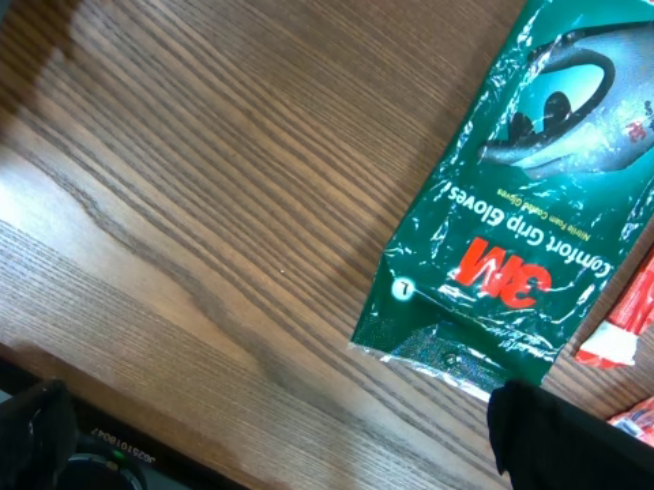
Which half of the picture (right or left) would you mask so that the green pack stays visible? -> left
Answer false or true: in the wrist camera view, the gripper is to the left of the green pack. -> true
